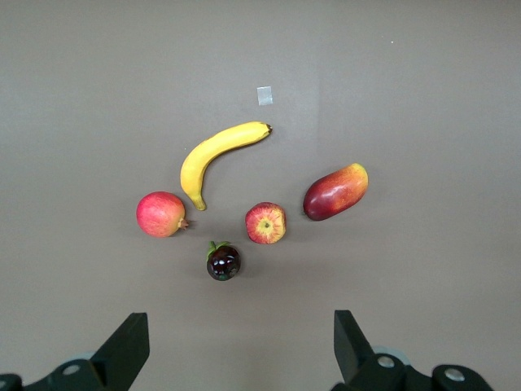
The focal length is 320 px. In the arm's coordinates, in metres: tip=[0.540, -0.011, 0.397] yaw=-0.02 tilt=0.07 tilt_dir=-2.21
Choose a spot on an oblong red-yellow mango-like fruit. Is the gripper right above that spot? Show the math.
Oblong red-yellow mango-like fruit: pixel (340, 189)
Going straight down, the gripper lands at: (265, 205)
Offset right in the image ≈ 0.120 m
Offset up in the image ≈ 0.024 m
Image right, in the arm's axes = (cos(yaw), sin(yaw)) = (cos(-0.02), sin(-0.02)) = (1.000, -0.020)
Image up, in the arm's axes = (-sin(yaw), cos(yaw)) = (0.020, 1.000)
Move = offset right × image right + offset up × image up = 0.120 × (1.000, -0.020) + 0.024 × (0.020, 1.000) = (0.120, 0.022) m
New position = tip + move = (0.540, -0.011) + (0.120, 0.022) = (0.660, 0.011) m
Distance to move = √(0.120² + 0.022²) = 0.122 m
Lined up (within 0.02 m)? 0.122 ≥ 0.02, so no
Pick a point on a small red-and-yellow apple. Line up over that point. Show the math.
Small red-and-yellow apple: pixel (264, 219)
Going straight down, the gripper lands at: (265, 205)
Offset right in the image ≈ -0.002 m
Offset up in the image ≈ -0.020 m
Image right, in the arm's axes = (cos(yaw), sin(yaw)) = (cos(-0.02), sin(-0.02)) = (1.000, -0.020)
Image up, in the arm's axes = (-sin(yaw), cos(yaw)) = (0.020, 1.000)
Move = offset right × image right + offset up × image up = -0.002 × (1.000, -0.020) + (-0.020) × (0.020, 1.000) = (-0.002, -0.020) m
New position = tip + move = (0.540, -0.011) + (-0.002, -0.020) = (0.538, -0.031) m
Distance to move = √((-0.002)² + (-0.020)²) = 0.02010 m
Lined up to begin with (within 0.02 m)? 0.02010 ≥ 0.02, so no
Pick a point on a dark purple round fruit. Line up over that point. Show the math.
Dark purple round fruit: pixel (223, 264)
Going straight down, the gripper lands at: (265, 205)
Offset right in the image ≈ -0.073 m
Offset up in the image ≈ -0.098 m
Image right, in the arm's axes = (cos(yaw), sin(yaw)) = (cos(-0.02), sin(-0.02)) = (1.000, -0.020)
Image up, in the arm's axes = (-sin(yaw), cos(yaw)) = (0.020, 1.000)
Move = offset right × image right + offset up × image up = -0.073 × (1.000, -0.020) + (-0.098) × (0.020, 1.000) = (-0.075, -0.097) m
New position = tip + move = (0.540, -0.011) + (-0.075, -0.097) = (0.465, -0.108) m
Distance to move = √((-0.075)² + (-0.097)²) = 0.123 m
Lined up to begin with (within 0.02 m)? 0.123 ≥ 0.02, so no
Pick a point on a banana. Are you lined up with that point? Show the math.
Banana: pixel (242, 134)
Going straight down, the gripper lands at: (265, 205)
Offset right in the image ≈ -0.035 m
Offset up in the image ≈ 0.115 m
Image right, in the arm's axes = (cos(yaw), sin(yaw)) = (cos(-0.02), sin(-0.02)) = (1.000, -0.020)
Image up, in the arm's axes = (-sin(yaw), cos(yaw)) = (0.020, 1.000)
Move = offset right × image right + offset up × image up = -0.035 × (1.000, -0.020) + 0.115 × (0.020, 1.000) = (-0.033, 0.116) m
New position = tip + move = (0.540, -0.011) + (-0.033, 0.116) = (0.507, 0.105) m
Distance to move = √((-0.033)² + 0.116²) = 0.121 m
Lined up (within 0.02 m)? 0.121 ≥ 0.02, so no
